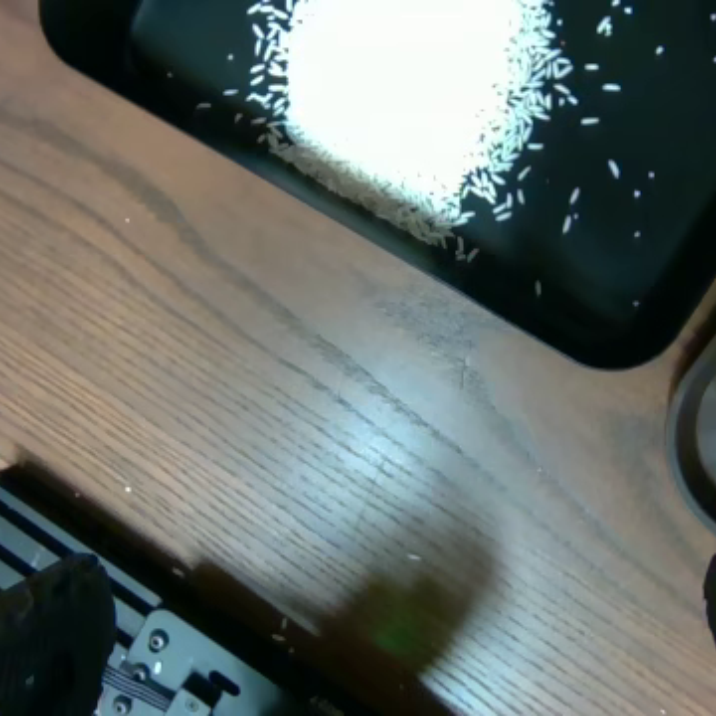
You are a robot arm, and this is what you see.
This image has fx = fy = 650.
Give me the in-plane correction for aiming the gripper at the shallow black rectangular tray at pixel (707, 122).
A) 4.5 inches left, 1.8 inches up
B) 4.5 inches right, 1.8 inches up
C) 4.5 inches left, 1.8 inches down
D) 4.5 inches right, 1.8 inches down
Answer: B)
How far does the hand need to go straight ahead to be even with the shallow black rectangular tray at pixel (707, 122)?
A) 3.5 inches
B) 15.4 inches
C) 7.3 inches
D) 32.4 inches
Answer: C)
